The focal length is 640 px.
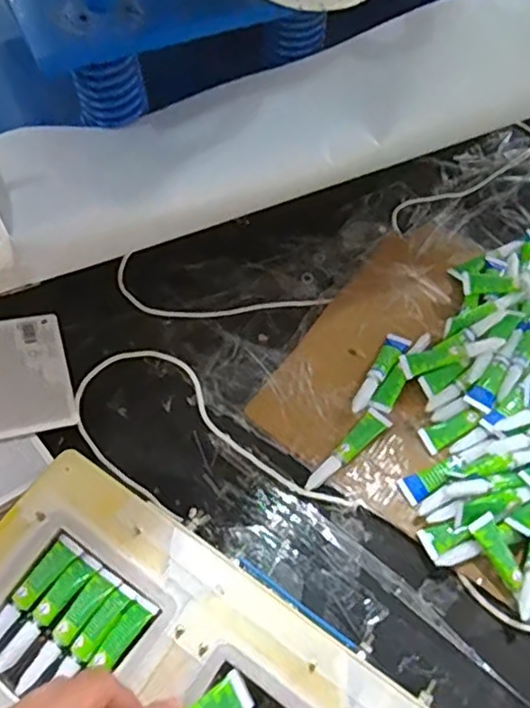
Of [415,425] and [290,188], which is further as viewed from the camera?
[415,425]

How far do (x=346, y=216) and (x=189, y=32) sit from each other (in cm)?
26.1

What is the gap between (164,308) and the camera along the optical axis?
21.86 inches

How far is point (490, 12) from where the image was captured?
0.456m

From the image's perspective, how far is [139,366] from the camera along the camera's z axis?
1.686 feet

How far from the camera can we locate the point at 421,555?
46.3 centimetres

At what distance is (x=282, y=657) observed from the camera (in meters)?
0.395

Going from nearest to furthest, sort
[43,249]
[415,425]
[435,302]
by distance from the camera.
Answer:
1. [43,249]
2. [415,425]
3. [435,302]

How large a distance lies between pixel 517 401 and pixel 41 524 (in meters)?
0.359

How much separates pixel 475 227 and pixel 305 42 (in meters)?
0.255

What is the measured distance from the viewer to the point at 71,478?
43.5 cm

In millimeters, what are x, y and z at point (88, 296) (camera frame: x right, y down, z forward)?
(-158, -52, 564)

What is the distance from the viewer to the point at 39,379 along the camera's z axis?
497 millimetres

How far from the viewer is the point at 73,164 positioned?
396 mm

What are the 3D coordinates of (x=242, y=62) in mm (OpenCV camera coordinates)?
(-17, -212, 457)

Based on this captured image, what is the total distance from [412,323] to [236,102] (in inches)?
9.30

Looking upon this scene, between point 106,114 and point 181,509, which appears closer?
point 106,114

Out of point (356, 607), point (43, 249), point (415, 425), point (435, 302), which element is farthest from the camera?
point (435, 302)

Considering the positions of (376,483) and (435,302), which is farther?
(435,302)

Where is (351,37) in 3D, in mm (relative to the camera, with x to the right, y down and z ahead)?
(62, -226, 451)

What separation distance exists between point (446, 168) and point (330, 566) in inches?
16.45

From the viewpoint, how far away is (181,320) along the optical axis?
1.796ft

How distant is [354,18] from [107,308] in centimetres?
30.5
